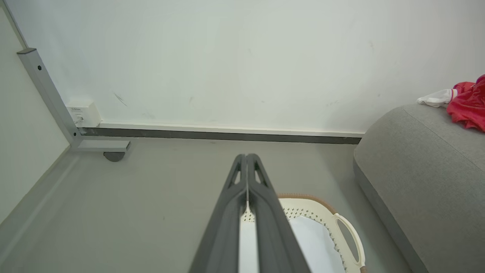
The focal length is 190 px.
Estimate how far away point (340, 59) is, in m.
0.67
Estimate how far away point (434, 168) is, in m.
0.41
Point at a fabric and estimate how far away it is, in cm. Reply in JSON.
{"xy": [420, 156], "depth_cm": 44.5}
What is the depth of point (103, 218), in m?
0.53
